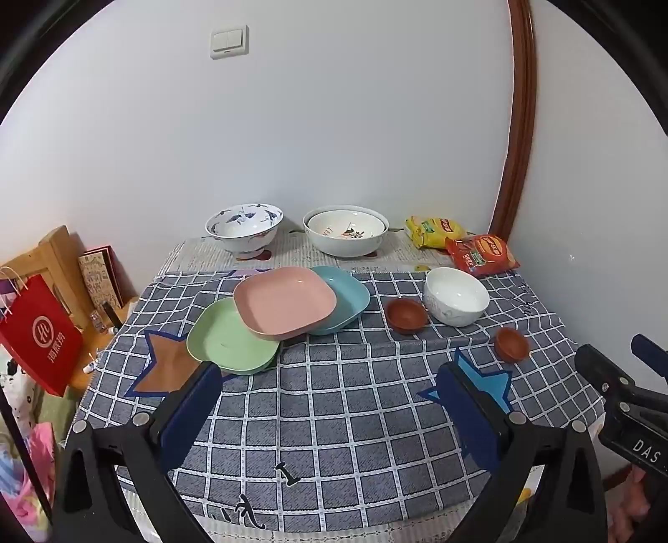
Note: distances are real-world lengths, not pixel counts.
point 404,178 distance from point 484,122	12.6 inches
which farther point 404,178 or point 449,326	point 404,178
point 408,249 depth	24.0 inches
deeper object, point 484,122 vs point 506,354	point 484,122
point 420,85 to point 449,326 straight line	22.9 inches
3D distance between point 506,354 and point 522,252	19.9 inches
